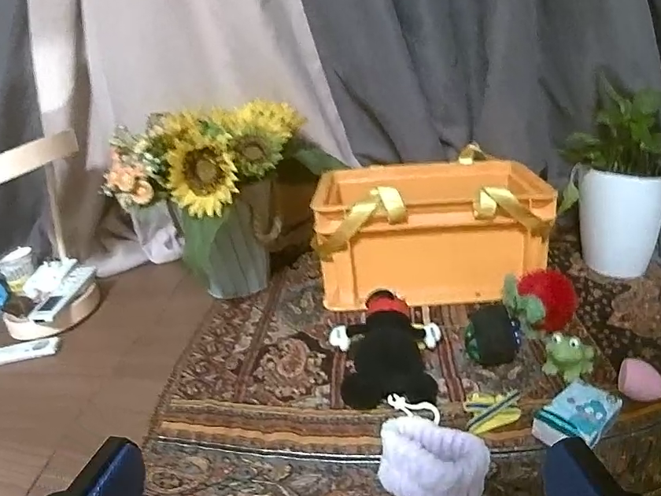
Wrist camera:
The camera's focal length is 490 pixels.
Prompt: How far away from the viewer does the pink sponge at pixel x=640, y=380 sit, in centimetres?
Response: 39.4 centimetres.

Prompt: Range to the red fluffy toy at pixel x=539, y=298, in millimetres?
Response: 500 millimetres.

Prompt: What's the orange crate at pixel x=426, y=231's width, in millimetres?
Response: 289 millimetres.

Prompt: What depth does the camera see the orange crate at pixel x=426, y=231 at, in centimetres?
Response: 55.8 centimetres.

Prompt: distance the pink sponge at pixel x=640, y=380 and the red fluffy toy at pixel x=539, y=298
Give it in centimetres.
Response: 14.8 centimetres.

